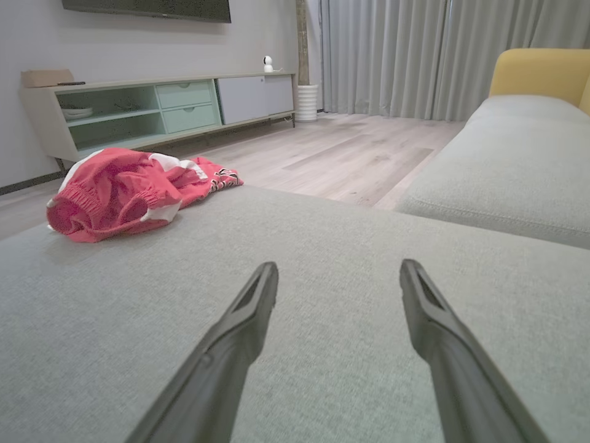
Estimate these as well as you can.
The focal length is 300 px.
Q1. How much more remote from the camera is the spot at pixel (368, 24) than the spot at pixel (365, 424)? Use metres. Use a full sentence.
A1. The spot at pixel (368, 24) sits deeper in the scene than the spot at pixel (365, 424), by 3.329 m.

Q2. Range to the spot at pixel (217, 386)? Use metres. Use a full sentence.
A2. The camera is separated from the spot at pixel (217, 386) by 0.065 m.

Q3. Camera-to-spot at pixel (254, 239) range? Use metres. Use a full sentence.
A3. In camera coordinates, the spot at pixel (254, 239) has a depth of 0.354 m.

Q4. Length of the straight line joining the spot at pixel (228, 263) and the spot at pixel (368, 24)? Use metres. Use a full sentence.
A4. The spot at pixel (228, 263) and the spot at pixel (368, 24) sit about 4.004 m from each other.

Q5. Give me the depth of the spot at pixel (56, 378). Use metres. Use a full sentence.
A5. Looking through the camera, the spot at pixel (56, 378) is about 0.222 m away.

Q6. Give the 3D distance separating the spot at pixel (455, 208) and the spot at pixel (217, 386). Use metres. Use a full sentence.
A6. The distance from the spot at pixel (455, 208) to the spot at pixel (217, 386) is 0.541 m.

